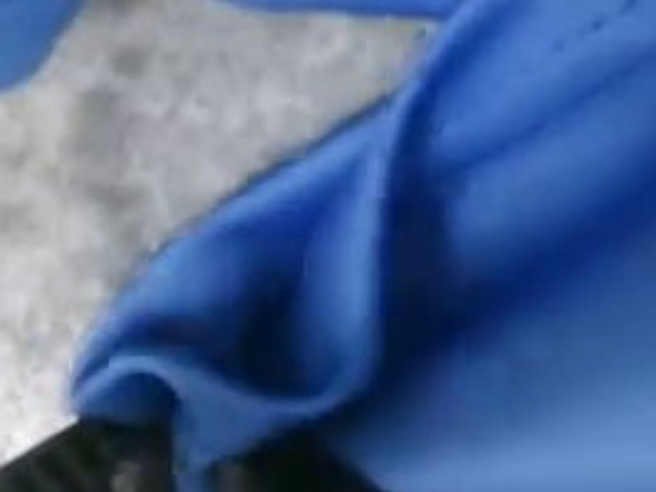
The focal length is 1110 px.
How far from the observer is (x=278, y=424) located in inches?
4.62

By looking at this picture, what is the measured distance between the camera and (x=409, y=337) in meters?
0.122

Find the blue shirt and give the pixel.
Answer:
(625, 186)

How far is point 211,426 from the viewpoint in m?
0.117

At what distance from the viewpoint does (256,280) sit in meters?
0.119

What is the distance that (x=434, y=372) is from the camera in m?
0.121
